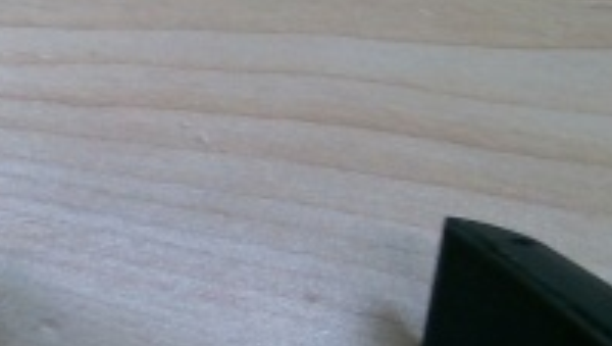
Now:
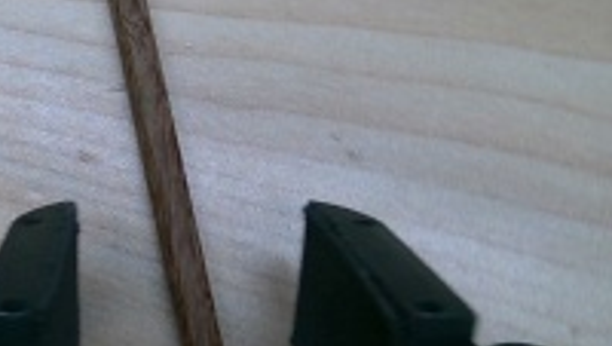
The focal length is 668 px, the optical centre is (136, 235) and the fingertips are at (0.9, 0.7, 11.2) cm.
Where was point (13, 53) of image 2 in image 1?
out of view
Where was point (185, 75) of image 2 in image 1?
[35, 81]
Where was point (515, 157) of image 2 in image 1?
[360, 131]
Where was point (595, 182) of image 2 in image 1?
[438, 148]
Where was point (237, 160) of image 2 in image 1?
[87, 154]
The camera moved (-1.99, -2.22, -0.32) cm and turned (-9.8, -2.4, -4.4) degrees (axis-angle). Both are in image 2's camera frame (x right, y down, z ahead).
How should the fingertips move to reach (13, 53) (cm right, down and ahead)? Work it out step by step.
In image 1: out of view, so can't triangulate
Estimated depth ≈ 12.7 cm
Right of the camera = (x − centre x) × depth / focal length = (13 − 136) × 12.7 / 668 = -2.3 cm
Down from the camera = (y − centre y) × depth / focal length = (53 − 235) × 12.7 / 668 = -3.5 cm
Offset = (right, down, depth) − fingertips = (-2.3, -3.5, 12.7) − (0.9, 0.7, 11.2) = (-3.2, -4.2, 1.5) cm
Would closing now pinch that exact spot? no
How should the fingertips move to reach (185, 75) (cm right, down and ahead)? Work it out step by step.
In image 1: (35, 81)
Lens distortion: small
With the camera's turn undone = (35, 81) rotated by (9.8, 2.4, 4.4) degrees = (76, -51)
Disparity in y = -51 − 75 = -126 px
Pixels from centre = -51 − 235 = -286 px
Depth = (focal length × move down − pixels from centre × move ahead) / disparity = (668 × (-2.22) − (-286) × (-0.32)) / (-126) = (-1482.96 − 91.52) / (-126) = -1574.48 / (-126) = 12.5 cm
Right of the camera = (x − centre x) × depth / focal length = (185 − 136) × 12.5 / 668 = 0.9 cm
Down from the camera = (y − centre y) × depth / focal length = (75 − 235) × 12.5 / 668 = -3.0 cm
Offset = (right, down, depth) − fingertips = (0.9, -3.0, 12.5) − (0.9, 0.7, 11.2) = (0.0, -3.7, 1.3) cm
Would closing now pinch that exact spot? no
